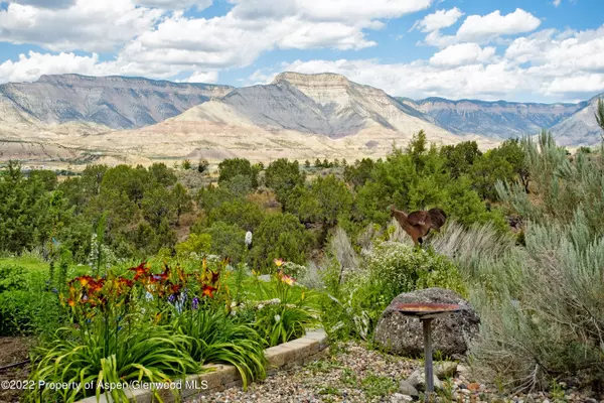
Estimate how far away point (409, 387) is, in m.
4.758
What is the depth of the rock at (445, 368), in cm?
524.2
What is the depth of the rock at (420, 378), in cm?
479.3
